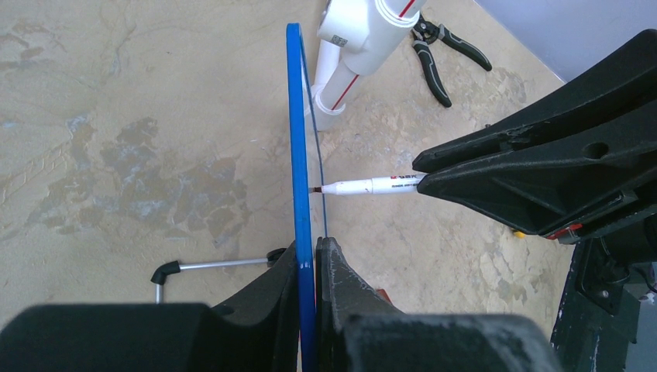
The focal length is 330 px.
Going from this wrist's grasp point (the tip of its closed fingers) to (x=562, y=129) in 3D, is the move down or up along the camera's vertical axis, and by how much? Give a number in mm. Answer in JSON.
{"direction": "up", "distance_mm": 55}

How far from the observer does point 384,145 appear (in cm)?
40.9

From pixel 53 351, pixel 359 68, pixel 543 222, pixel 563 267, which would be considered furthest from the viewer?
pixel 563 267

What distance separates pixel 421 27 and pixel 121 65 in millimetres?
387

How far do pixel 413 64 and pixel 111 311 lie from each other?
0.488 meters

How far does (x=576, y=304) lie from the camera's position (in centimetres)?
43.5

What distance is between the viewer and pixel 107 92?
12.46 inches

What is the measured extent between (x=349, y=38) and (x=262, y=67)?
0.182 m

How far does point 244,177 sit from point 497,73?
0.431m

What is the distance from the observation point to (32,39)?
0.308 metres

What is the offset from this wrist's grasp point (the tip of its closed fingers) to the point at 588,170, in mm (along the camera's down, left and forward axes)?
(-33, -133, 13)

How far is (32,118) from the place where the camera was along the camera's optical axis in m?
0.290

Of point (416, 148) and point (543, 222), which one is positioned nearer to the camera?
point (543, 222)

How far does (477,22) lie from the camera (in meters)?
0.542

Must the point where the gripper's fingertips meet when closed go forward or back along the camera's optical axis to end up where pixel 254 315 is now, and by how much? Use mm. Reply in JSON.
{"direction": "back", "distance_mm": 80}

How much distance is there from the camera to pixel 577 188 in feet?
0.560

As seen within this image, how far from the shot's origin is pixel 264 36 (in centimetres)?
39.5

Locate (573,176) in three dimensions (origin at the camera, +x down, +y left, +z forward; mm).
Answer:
(-6, -122, 167)

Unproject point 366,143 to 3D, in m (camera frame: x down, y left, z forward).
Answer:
(-0.054, -0.040, 0.400)

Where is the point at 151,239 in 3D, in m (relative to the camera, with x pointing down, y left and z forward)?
(0.045, 0.162, 0.294)

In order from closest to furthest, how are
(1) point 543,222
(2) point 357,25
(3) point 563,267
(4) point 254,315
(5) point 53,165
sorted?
1. (4) point 254,315
2. (1) point 543,222
3. (2) point 357,25
4. (5) point 53,165
5. (3) point 563,267

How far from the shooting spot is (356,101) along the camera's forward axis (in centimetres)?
41.3

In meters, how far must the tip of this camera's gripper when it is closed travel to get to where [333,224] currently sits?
0.209

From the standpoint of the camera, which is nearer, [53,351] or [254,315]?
[53,351]

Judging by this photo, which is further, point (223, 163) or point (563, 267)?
point (563, 267)

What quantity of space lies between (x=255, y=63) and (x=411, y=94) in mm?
207

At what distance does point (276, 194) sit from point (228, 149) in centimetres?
6.8
